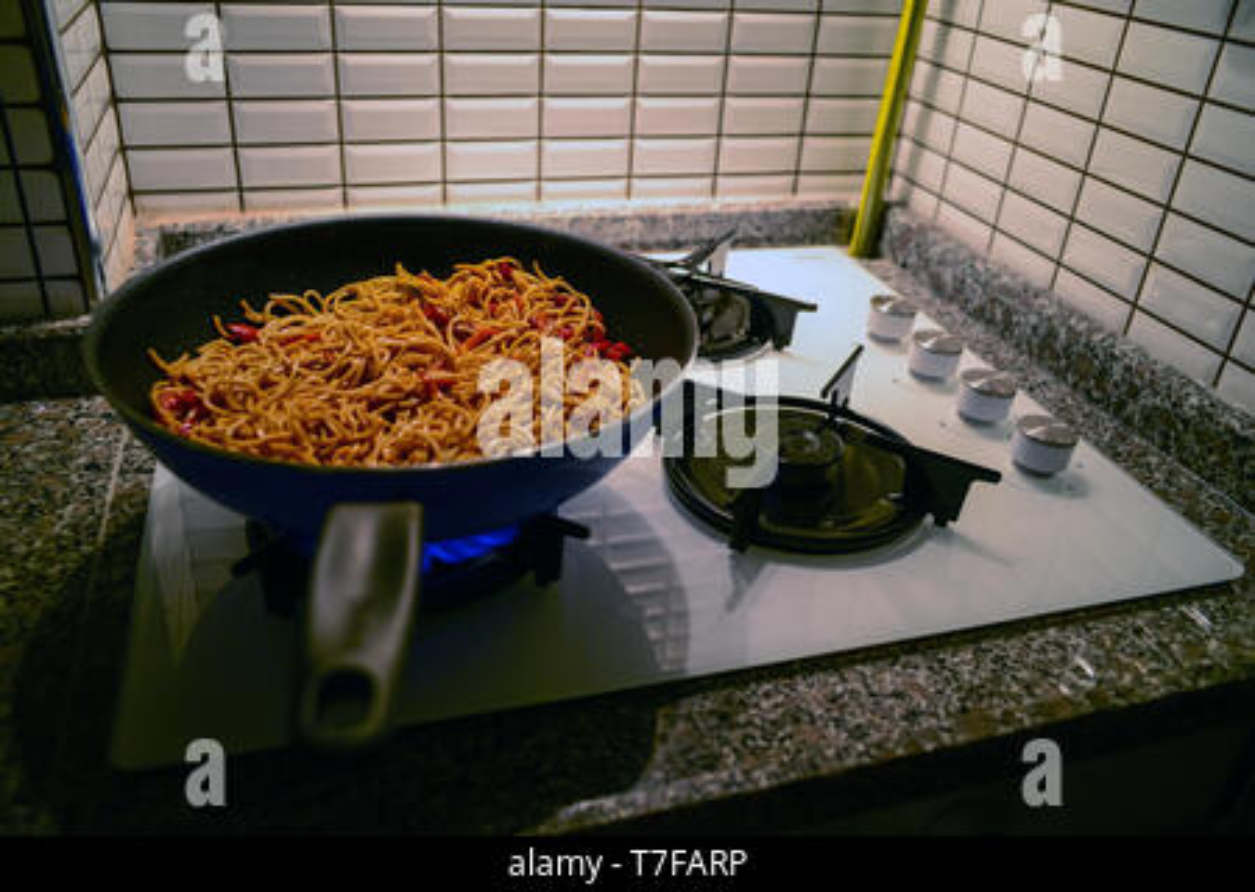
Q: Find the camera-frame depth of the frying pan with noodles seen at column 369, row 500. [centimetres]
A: 60.8 centimetres
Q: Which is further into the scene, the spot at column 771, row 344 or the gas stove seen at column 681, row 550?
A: The spot at column 771, row 344
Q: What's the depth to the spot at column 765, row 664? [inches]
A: 28.0 inches
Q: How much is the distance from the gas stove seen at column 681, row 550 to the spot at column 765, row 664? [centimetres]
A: 9.7 centimetres
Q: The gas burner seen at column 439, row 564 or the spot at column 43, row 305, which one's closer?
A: The gas burner seen at column 439, row 564
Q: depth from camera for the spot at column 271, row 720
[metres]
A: 0.655 metres
